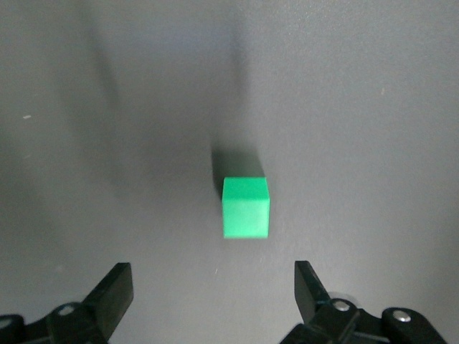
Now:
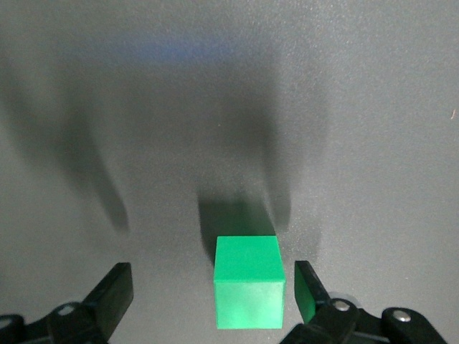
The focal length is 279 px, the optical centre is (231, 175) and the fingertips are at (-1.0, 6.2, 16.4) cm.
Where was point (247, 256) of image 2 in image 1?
[245, 187]
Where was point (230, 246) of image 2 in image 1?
[233, 183]
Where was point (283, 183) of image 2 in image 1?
[270, 138]
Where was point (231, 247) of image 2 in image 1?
[234, 184]
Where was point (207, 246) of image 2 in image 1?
[217, 186]
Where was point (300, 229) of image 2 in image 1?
[282, 173]
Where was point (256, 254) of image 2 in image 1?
[251, 186]
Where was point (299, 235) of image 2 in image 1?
[281, 177]
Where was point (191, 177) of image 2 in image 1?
[207, 133]
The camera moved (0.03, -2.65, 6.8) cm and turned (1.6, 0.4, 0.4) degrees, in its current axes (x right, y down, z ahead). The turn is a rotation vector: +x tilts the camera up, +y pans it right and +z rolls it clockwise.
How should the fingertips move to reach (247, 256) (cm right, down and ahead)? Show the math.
Match in image 1: (245, 187)
Lens distortion: small
Without the rotation = (245, 187) rotated by (-1.6, -0.4, -0.4) degrees = (243, 195)
Parallax in y = 195 - 256 = -61 px
Pixels from centre = 195 - 175 = 20 px
Depth = (focal length * move down - pixels from centre * move ahead) / parallax = (279 * (-2.65) - 20 * 6.8) / (-61) = (-739.35 - 136) / (-61) = -875.35 / (-61) = 14.3 cm
Right of the camera = (x - centre x) * depth / focal length = (247 - 231) * 14.3 / 279 = 0.8 cm
Down from the camera = (y - centre y) * depth / focal length = (256 - 175) * 14.3 / 279 = 4.2 cm
Offset = (right, down, depth) - fingertips = (0.8, 4.2, 14.3) - (-1.0, 6.2, 16.4) = (1.8, -2.0, -2.1) cm
Between the fingers? no
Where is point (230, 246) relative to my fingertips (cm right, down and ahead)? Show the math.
Match in image 1: (233, 183)
Lens distortion: small
Without the rotation = (233, 183) rotated by (-1.6, -0.4, -0.4) degrees = (231, 191)
Parallax in y = 191 - 246 = -55 px
Pixels from centre = 191 - 175 = 16 px
Depth = (focal length * move down - pixels from centre * move ahead) / parallax = (279 * (-2.65) - 16 * 6.8) / (-55) = (-739.35 - 108.8) / (-55) = -848.15 / (-55) = 15.4 cm
Right of the camera = (x - centre x) * depth / focal length = (230 - 231) * 15.4 / 279 = -0.1 cm
Down from the camera = (y - centre y) * depth / focal length = (246 - 175) * 15.4 / 279 = 3.9 cm
Offset = (right, down, depth) - fingertips = (-0.1, 3.9, 15.4) - (-1.0, 6.2, 16.4) = (0.9, -2.3, -1.0) cm
Between the fingers? no
